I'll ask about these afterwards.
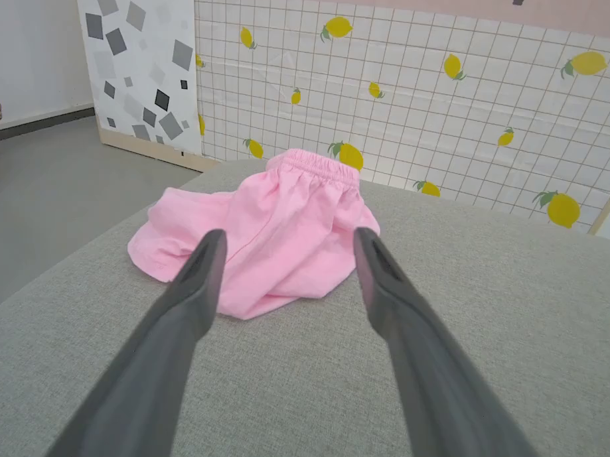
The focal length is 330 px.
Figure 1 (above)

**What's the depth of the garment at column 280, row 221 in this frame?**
Estimated at 25.8 centimeters.

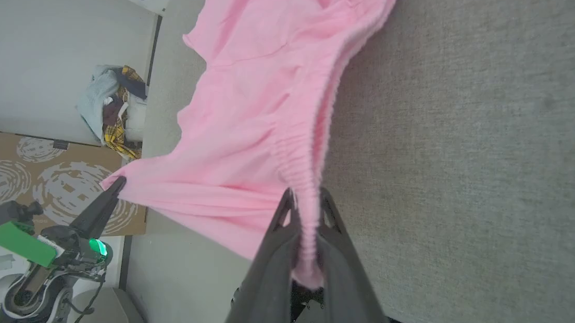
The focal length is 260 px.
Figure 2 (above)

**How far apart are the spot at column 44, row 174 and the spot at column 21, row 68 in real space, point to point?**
I get 60.3 centimeters.

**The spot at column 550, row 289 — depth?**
It's roughly 10.0 centimeters from the lens.

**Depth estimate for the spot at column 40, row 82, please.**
Looks like 143.9 centimeters.

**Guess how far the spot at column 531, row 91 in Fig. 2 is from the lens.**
Maybe 10.7 centimeters.

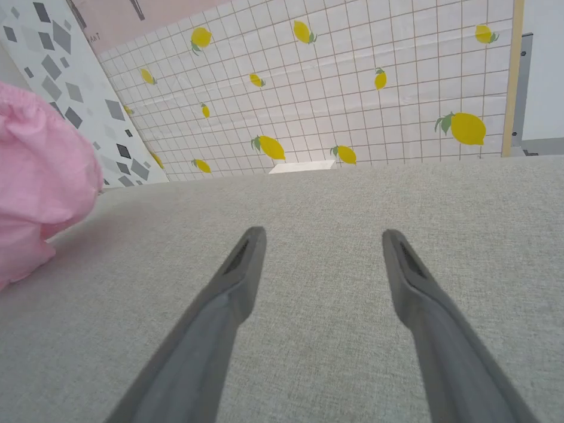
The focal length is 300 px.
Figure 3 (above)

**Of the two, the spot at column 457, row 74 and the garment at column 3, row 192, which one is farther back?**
The spot at column 457, row 74, by depth.

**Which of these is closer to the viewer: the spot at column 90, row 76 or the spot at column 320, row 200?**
That would be the spot at column 320, row 200.

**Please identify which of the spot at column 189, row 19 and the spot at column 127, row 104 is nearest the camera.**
The spot at column 189, row 19.

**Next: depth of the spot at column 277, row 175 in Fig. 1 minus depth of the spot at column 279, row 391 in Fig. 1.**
Close to 5.0 centimeters.

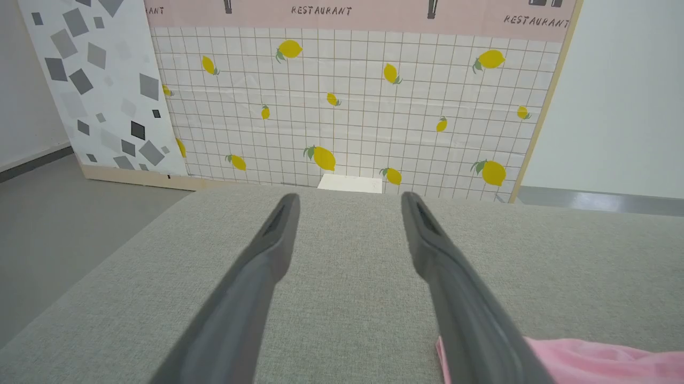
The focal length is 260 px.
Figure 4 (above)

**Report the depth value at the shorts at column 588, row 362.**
Maybe 17.1 centimeters.

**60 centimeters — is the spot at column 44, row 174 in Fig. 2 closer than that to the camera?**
no

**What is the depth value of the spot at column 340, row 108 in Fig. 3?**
80.7 centimeters.

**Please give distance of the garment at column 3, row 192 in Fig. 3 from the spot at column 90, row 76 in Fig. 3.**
Around 107.8 centimeters.

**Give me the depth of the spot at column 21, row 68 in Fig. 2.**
Roughly 137.2 centimeters.

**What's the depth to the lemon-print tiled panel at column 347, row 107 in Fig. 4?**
The lemon-print tiled panel at column 347, row 107 in Fig. 4 sits about 84.2 centimeters away.

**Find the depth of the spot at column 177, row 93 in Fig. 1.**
I'd estimate 110.7 centimeters.

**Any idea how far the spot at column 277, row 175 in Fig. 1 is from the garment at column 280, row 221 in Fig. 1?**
Around 4.1 centimeters.

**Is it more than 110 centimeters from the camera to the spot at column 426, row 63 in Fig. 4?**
no

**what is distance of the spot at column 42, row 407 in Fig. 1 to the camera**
19.5 centimeters.

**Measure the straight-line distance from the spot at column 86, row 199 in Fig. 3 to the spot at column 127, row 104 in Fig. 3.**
It's about 98.2 centimeters.

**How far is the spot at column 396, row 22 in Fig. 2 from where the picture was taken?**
It's 15.5 centimeters away.

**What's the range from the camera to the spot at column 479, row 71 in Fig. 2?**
Around 12.2 centimeters.

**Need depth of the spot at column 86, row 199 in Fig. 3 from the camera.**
Approximately 32.9 centimeters.

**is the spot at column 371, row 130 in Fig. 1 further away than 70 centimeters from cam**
yes

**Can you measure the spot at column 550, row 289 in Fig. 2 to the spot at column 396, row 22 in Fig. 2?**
Estimated: 15.7 centimeters.

